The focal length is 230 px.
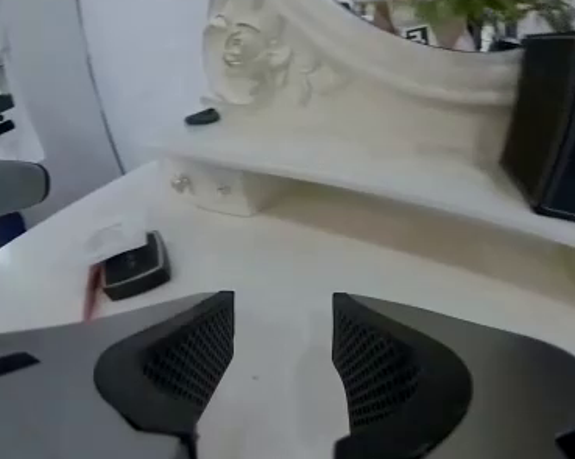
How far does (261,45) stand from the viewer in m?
0.23

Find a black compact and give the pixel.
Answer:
(133,266)

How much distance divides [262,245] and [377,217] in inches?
5.39

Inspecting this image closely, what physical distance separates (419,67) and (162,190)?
377 mm

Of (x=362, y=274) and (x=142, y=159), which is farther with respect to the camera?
(x=142, y=159)

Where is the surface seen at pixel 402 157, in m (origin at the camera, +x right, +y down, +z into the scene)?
(0.106, -0.062, 0.195)

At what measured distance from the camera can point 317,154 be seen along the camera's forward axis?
206mm

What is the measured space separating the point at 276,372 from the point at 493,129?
281mm

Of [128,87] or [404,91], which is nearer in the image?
[404,91]

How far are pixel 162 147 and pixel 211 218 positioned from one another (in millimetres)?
105

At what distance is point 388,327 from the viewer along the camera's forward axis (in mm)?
73

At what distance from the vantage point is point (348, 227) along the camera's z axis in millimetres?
260

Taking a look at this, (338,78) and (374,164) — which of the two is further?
(338,78)

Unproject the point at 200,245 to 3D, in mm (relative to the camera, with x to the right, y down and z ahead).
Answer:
(-95, 19, 254)

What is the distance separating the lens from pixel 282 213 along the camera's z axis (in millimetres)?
285

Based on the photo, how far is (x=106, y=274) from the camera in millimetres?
199

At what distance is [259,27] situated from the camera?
218mm

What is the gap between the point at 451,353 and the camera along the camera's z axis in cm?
5.6
